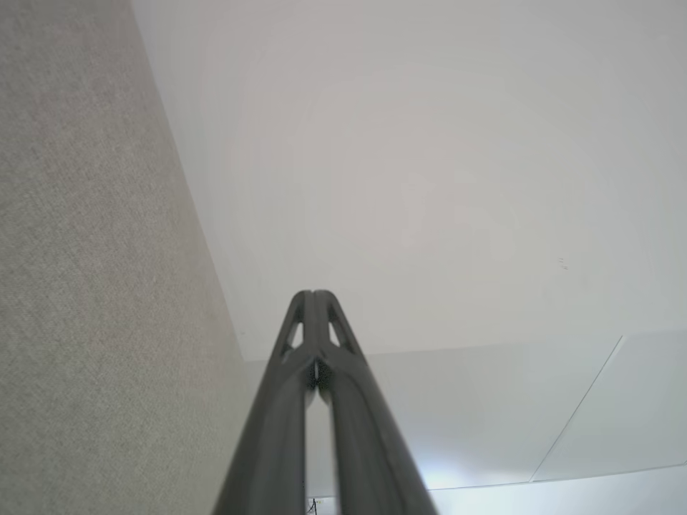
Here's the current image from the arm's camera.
Need depth of the surface at (118, 373) from the camera. 22.6 cm
Need depth of the surface at (39, 338) from the camera. 16.4 cm
Need depth of the surface at (20, 18) from the camera. 16.1 cm
Need depth of the surface at (163, 433) from the camera. 28.5 cm
Need depth of the surface at (77, 222) from the camera. 19.7 cm
Need depth of the surface at (77, 95) from the camera. 20.5 cm
Please tell me the depth of the surface at (136, 248) as seen from the camera. 25.9 cm
I need the actual distance from the surface at (136, 248) to the surface at (118, 373), not the on-screen one. 9.2 cm
